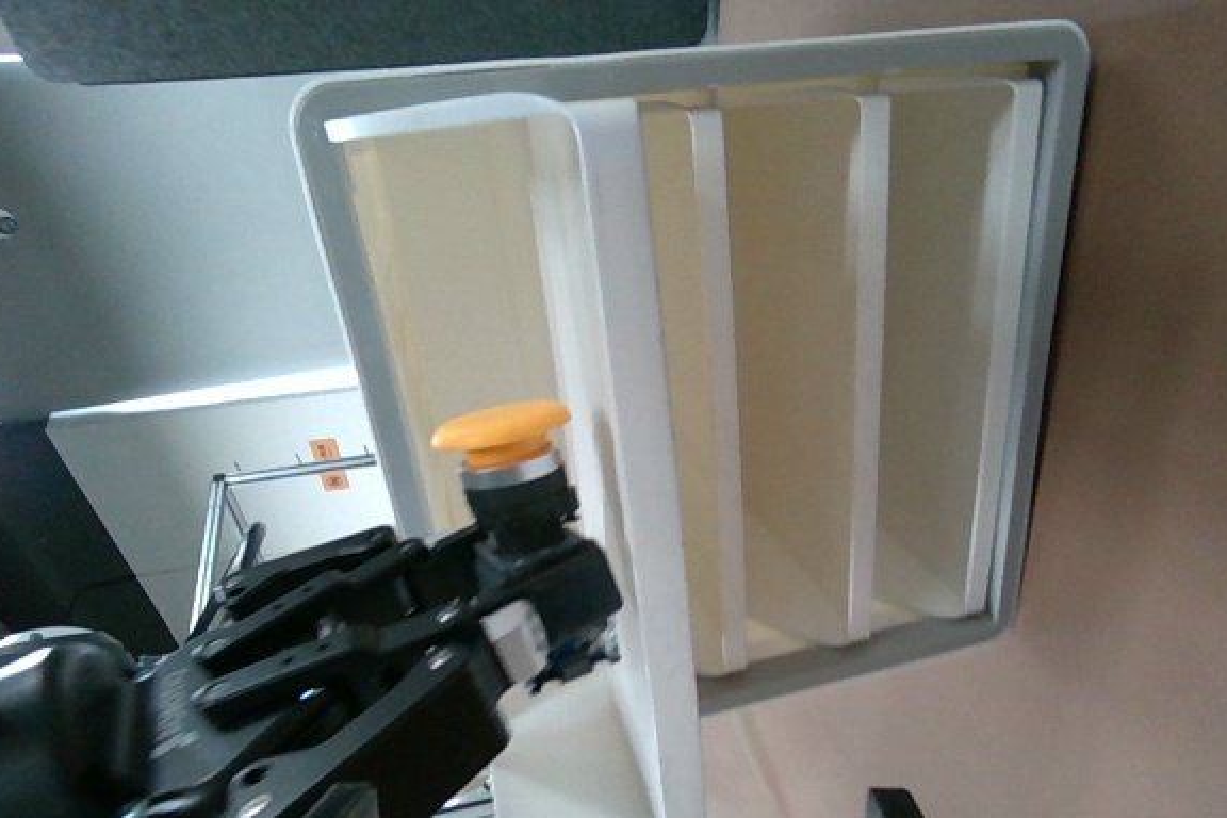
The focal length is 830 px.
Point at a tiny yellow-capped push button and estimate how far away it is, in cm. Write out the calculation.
Pixel: (508, 435)
Opposite edges: (447, 449), (566, 422)
Apparent size = sqrt((566 - 447)^2 + (449 - 422)^2) = 122 px
Real size ≈ 3.7 cm
Depth = focal length * real size / apparent size = 830 * 3.7 / 122 = 25.2 cm
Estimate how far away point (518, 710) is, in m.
0.384
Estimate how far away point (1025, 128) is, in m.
0.325
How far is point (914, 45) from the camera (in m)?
0.292
